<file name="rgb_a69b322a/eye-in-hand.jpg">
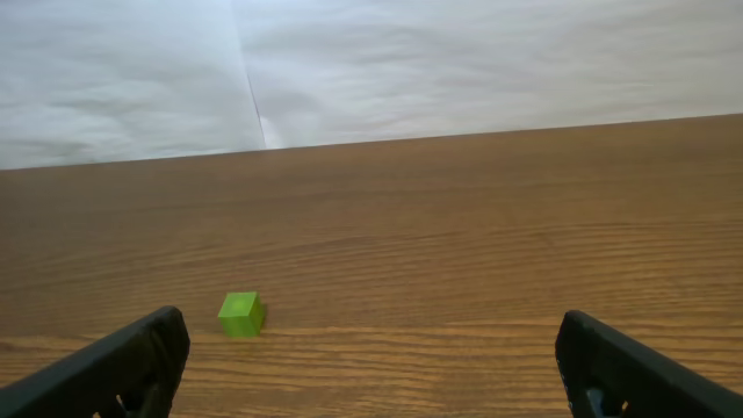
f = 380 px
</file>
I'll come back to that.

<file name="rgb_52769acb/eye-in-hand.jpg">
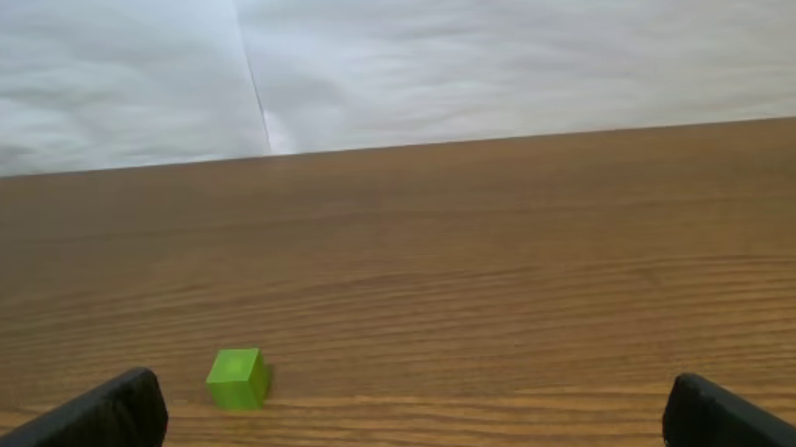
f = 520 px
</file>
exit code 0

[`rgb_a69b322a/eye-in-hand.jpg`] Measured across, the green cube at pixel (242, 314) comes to 3.6 centimeters.
